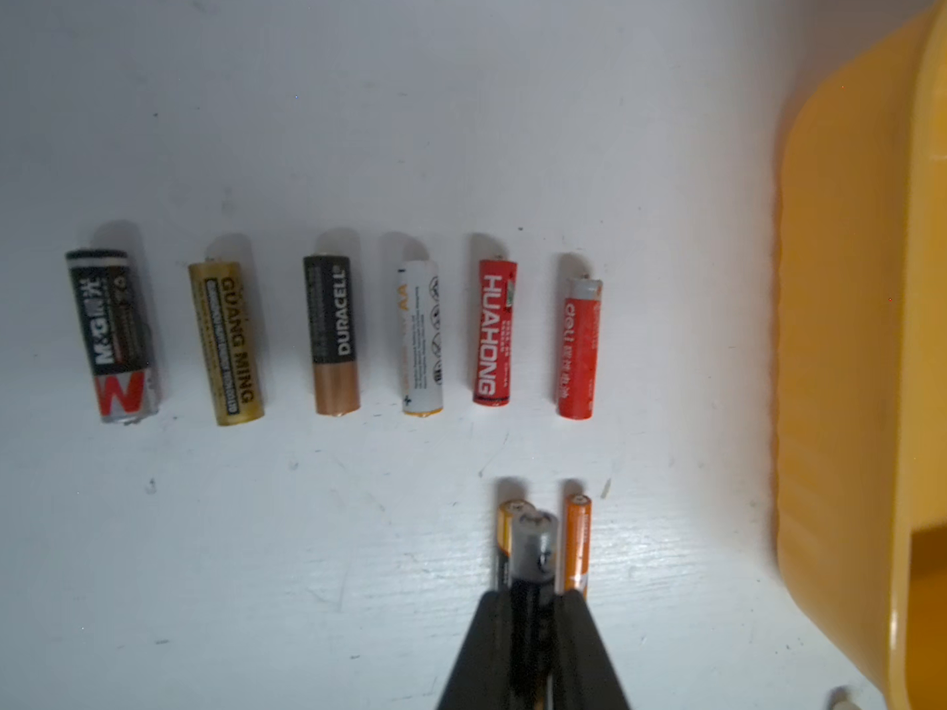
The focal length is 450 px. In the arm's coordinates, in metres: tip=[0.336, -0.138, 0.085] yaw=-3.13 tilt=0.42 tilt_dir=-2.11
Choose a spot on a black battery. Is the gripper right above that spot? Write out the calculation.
Black battery: pixel (529, 556)
Spot straight below the gripper: (535, 607)
Error right in the picture ~ -0.003 m
Error up in the picture ~ 0.014 m
Picture right, in the arm's axes = (cos(yaw), sin(yaw)) = (cos(-3.13), sin(-3.13)) = (-1.000, -0.012)
Picture up, in the arm's axes = (-sin(yaw), cos(yaw)) = (0.012, -1.000)
Move = error right * picture right + error up * picture up = -0.003 * (-1.000, -0.012) + 0.014 * (0.012, -1.000) = (0.003, -0.014) m
Target = tip + move = (0.336, -0.138) + (0.003, -0.014) = (0.339, -0.152) m
Distance to move = sqrt(0.003**2 + (-0.014)**2) = 0.014 m
Lined up (within 0.02 m)? 0.014 < 0.02, so yes
